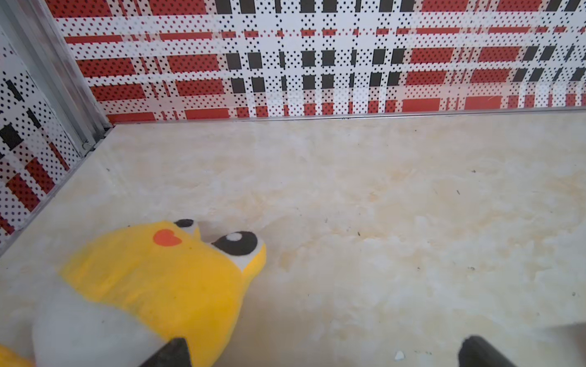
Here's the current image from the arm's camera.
**Question:** Check whether the point at (212, 230) lies at a greater depth than the point at (28, 364). Write 1 for yes and 0 for no.
**Answer:** 1

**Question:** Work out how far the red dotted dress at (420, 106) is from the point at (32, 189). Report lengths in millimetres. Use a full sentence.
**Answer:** I can't tell, because I don't see any red dotted dress.

**Question:** Guess how far the point at (137, 237) is from the lens. Report lengths in millimetres. Tell me briefly.
**Answer:** It's 166 mm away.

**Question:** Do you have the yellow plush toy in sight? Write 1 for yes and 0 for no.
**Answer:** 1

